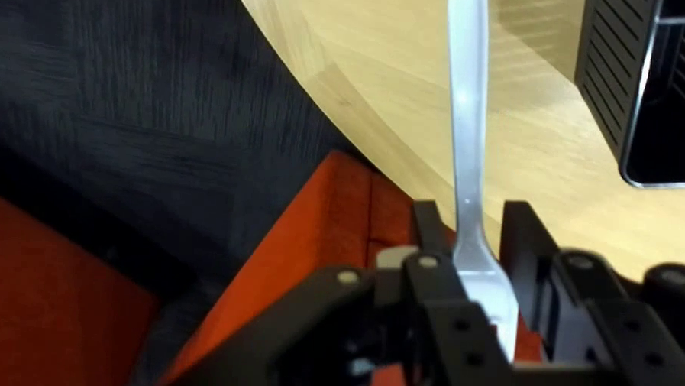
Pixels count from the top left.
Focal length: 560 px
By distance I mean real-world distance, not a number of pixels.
The segment joining pixel <114, 117> and pixel <71, 303> has a length of 33.5 centimetres.
In the real scene, pixel <364, 383> and pixel <111, 98> are separated by 101.2 centimetres, point to point.
Pixel <114, 117> is at a depth of 104.2 centimetres.
Relative to the camera, pixel <111, 98> sits at a depth of 102.0 centimetres.
The real-world distance between pixel <277, 105> and pixel <191, 234> is approximately 36.6 centimetres.
